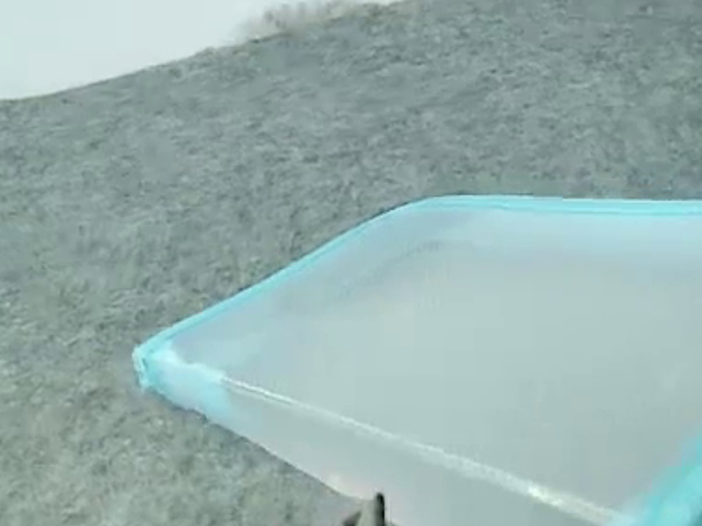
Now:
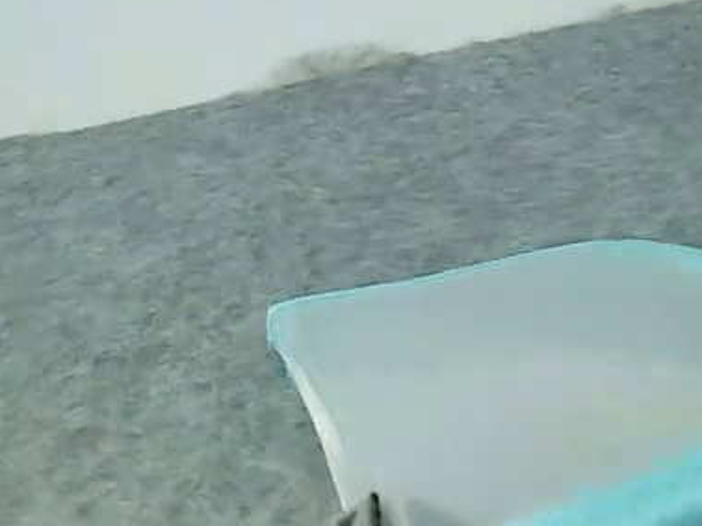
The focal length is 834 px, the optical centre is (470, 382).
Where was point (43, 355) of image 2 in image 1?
[48, 323]
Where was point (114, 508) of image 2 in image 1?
[131, 463]
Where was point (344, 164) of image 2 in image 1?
[319, 121]
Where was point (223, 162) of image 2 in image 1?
[202, 123]
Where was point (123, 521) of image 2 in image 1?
[140, 475]
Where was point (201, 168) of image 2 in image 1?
[181, 129]
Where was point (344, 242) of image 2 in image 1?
[325, 201]
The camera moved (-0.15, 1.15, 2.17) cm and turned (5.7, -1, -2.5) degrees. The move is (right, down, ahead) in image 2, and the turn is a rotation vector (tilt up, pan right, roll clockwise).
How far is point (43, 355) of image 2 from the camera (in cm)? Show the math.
In image 1: (48, 323)
Lens distortion: small
With the camera's turn undone = (48, 323) rotated by (-5.7, 1, 2.5) degrees = (69, 388)
Parallax in y = 388 - 355 = 33 px
Pixels from centre = 388 - 382 = 6 px
Depth = (focal length · move down - pixels from centre · move ahead) / parallax = (834 · 1.15 - 6 · 2.17) / 33 = (959.1 - 13.02) / 33 = 946.08 / 33 = 28.7 cm
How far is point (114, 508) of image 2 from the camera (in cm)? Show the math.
In image 1: (131, 463)
Lens distortion: small
With the camera's turn undone = (131, 463) rotated by (-5.7, 1, 2.5) degrees = (138, 532)
Parallax in x = 138 - 114 = 24 px
Pixels from centre = 138 - 470 = -332 px
Depth = (focal length · move right - pixels from centre · move ahead) / parallax = (834 · (-0.15) - (-332) · 2.17) / 24 = (-125.1 - (-720.44)) / 24 = 595.34 / 24 = 24.8 cm
